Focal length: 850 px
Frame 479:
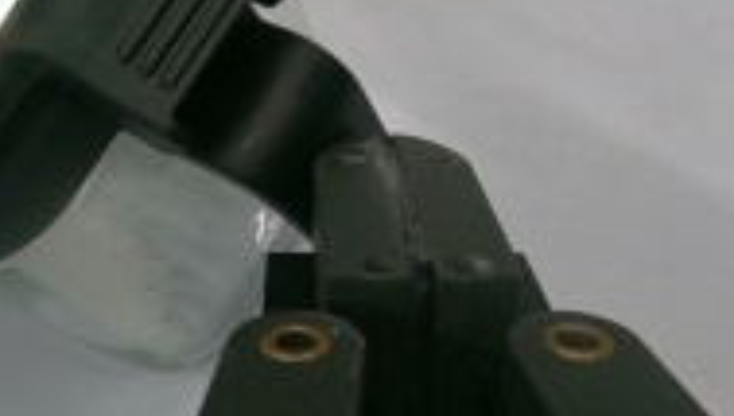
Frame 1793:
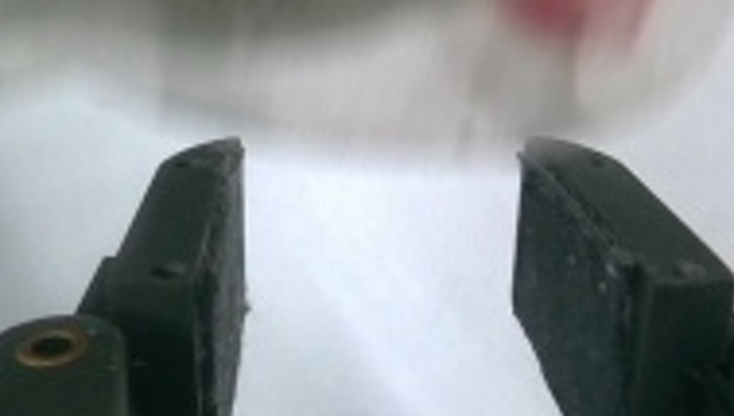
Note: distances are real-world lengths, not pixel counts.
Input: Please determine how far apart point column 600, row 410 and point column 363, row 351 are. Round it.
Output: Looks like 4 inches.
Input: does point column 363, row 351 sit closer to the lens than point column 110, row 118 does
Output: yes
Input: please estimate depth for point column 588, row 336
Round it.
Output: Roughly 3 inches.
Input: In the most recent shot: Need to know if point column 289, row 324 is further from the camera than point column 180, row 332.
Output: yes
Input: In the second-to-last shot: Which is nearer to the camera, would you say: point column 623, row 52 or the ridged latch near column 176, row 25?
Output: The ridged latch near column 176, row 25, I think.
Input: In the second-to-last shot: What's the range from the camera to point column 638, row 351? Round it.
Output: Somewhere near 3 inches.
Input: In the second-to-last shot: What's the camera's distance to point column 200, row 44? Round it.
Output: Somewhere near 3 inches.
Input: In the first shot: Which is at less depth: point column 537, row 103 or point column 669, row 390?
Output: Going with point column 669, row 390.
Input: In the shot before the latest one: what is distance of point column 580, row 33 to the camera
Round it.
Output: Close to 7 inches.
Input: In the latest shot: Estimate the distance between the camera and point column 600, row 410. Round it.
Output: About 3 inches.
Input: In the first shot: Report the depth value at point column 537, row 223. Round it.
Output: Its depth is about 6 inches.
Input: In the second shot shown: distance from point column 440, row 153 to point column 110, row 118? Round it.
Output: That's roughly 4 inches.
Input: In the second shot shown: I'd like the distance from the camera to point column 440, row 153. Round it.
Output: Around 8 inches.
